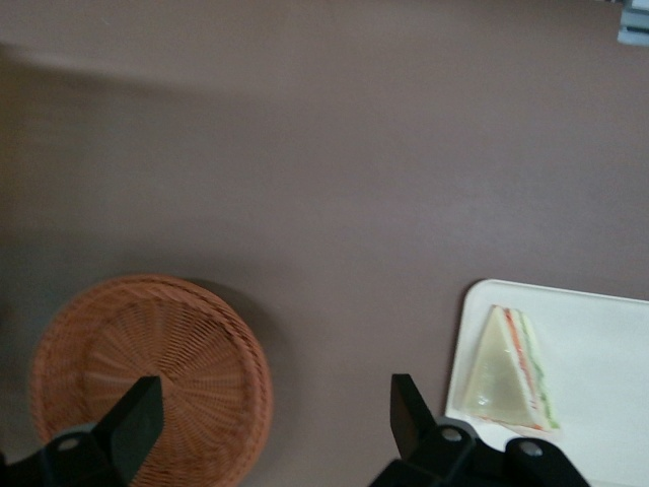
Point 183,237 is 0 centimeters above the tabletop.
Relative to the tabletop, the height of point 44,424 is 5 centimeters.
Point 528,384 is 2 centimeters above the tabletop.
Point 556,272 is 0 centimeters above the tabletop.
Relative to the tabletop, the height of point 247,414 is 2 centimeters.
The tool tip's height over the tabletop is 34 centimeters.
